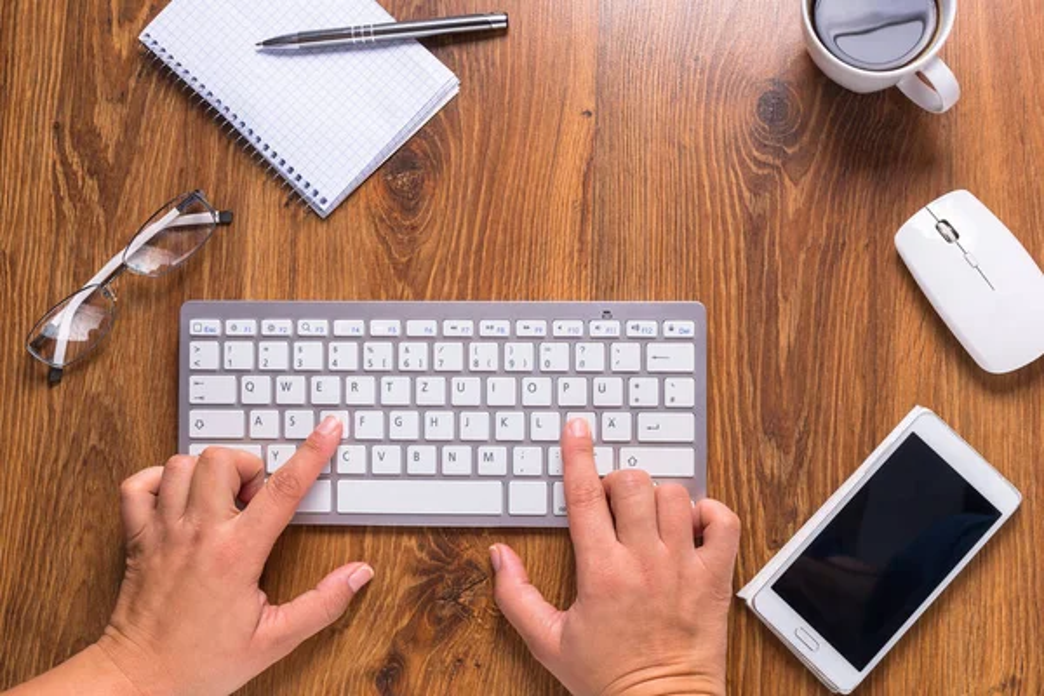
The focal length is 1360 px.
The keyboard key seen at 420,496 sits 0.730 m from the camera.
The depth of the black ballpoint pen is 0.741 m.
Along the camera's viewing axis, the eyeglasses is 0.748 m out.
